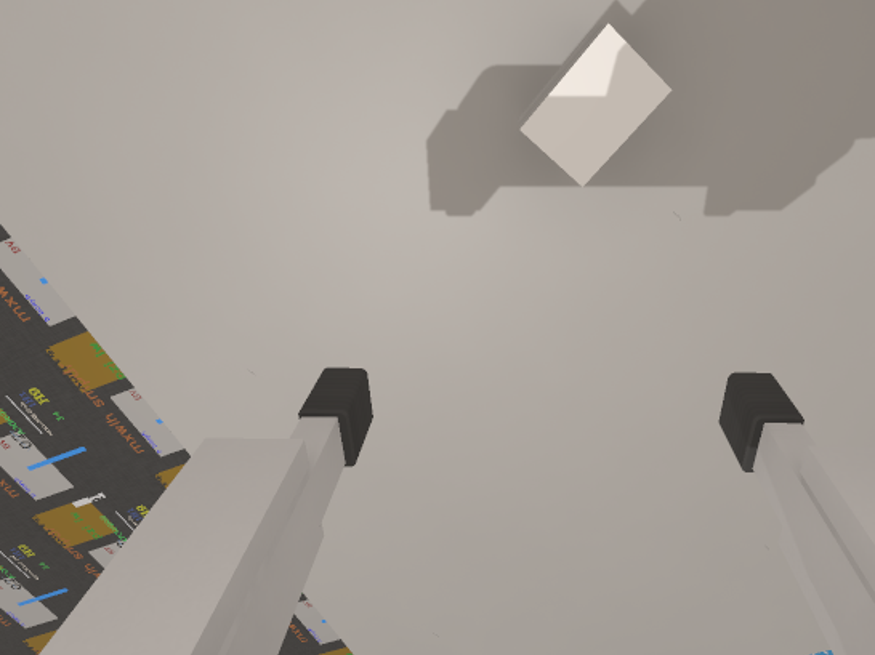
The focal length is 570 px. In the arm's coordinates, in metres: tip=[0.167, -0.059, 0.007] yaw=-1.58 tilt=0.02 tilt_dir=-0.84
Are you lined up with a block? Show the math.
Block: pixel (592, 103)
Spot straight below the gripper: (532, 253)
Error right in the picture ≈ 0.014 m
Error up in the picture ≈ 0.057 m
Picture right, in the arm's axes = (cos(yaw), sin(yaw)) = (cos(-1.58), sin(-1.58)) = (-0.009, -1.000)
Picture up, in the arm's axes = (-sin(yaw), cos(yaw)) = (1.000, -0.009)
Move = error right * picture right + error up * picture up = 0.014 * (-0.009, -1.000) + 0.057 * (1.000, -0.009) = (0.057, -0.015) m
New position = tip + move = (0.167, -0.059) + (0.057, -0.015) = (0.224, -0.074) m
Length of the move = sqrt(0.057^2 + (-0.015)^2) = 0.059 m
Lined up (within 0.02 m)? 0.059 >= 0.02, so no
